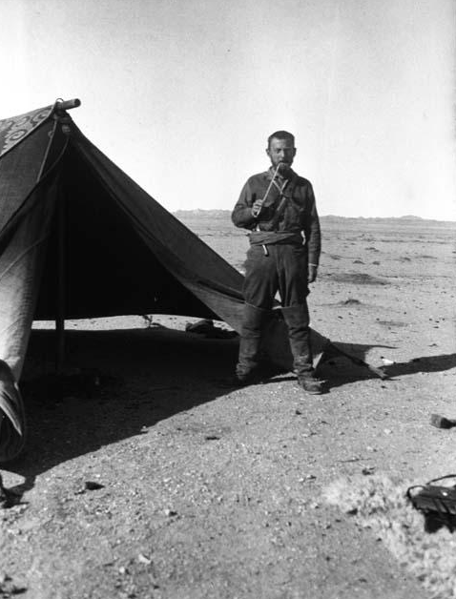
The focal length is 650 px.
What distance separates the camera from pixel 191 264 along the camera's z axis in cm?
621

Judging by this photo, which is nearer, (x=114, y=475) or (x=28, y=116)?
(x=114, y=475)

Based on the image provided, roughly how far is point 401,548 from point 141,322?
6.48m

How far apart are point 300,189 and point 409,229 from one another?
230ft

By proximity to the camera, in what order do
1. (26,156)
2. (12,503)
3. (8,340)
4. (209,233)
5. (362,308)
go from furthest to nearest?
(209,233) → (362,308) → (26,156) → (8,340) → (12,503)

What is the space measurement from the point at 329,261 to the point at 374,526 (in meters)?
19.0

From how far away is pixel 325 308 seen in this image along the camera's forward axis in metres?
11.6

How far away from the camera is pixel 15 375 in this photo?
4.35 meters

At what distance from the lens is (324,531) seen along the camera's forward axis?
3.53m

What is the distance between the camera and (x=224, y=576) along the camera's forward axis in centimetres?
309

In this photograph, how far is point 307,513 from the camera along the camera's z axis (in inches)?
147

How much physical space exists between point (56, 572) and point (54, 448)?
1.53 meters

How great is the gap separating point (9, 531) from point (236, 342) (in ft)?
15.9

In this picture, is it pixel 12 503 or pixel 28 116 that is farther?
pixel 28 116

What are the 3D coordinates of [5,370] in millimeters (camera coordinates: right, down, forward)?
(-1461, 466, 4243)

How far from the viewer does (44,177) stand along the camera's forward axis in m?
5.34

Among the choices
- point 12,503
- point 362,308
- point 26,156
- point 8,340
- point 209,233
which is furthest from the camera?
point 209,233

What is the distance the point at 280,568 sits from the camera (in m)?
3.17

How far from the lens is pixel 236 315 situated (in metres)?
6.19

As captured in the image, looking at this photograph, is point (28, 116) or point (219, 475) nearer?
point (219, 475)

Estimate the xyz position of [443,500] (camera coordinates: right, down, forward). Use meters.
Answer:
(1.18, 1.10, 3.56)

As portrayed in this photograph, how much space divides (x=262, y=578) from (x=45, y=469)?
1730 mm

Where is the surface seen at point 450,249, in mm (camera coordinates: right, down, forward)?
(11472, -2580, 33369)
